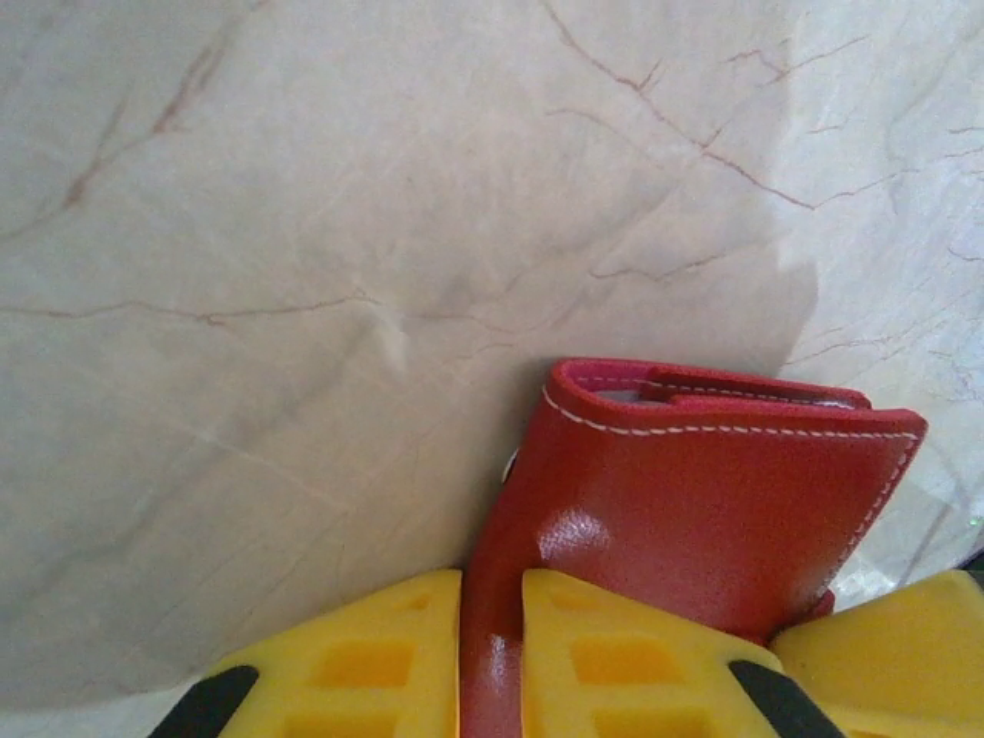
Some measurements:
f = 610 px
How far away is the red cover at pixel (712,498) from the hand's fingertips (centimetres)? 4 cm
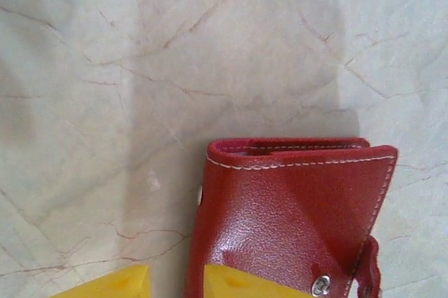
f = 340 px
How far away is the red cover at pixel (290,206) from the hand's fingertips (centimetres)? 4 cm
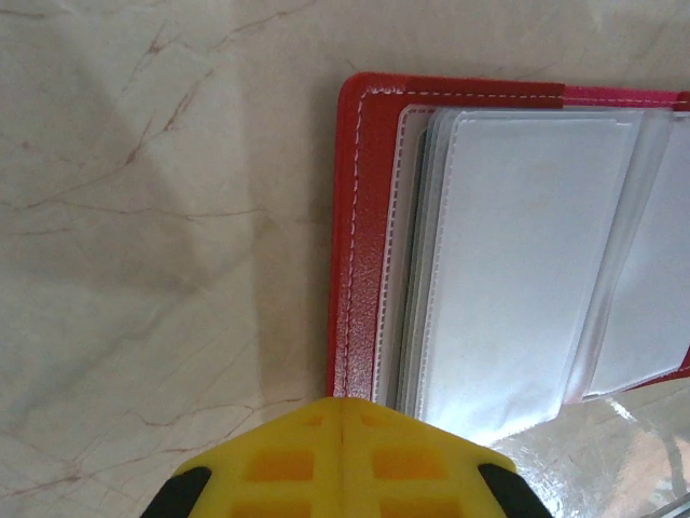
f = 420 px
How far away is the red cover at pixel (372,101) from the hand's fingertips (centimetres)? 7 cm
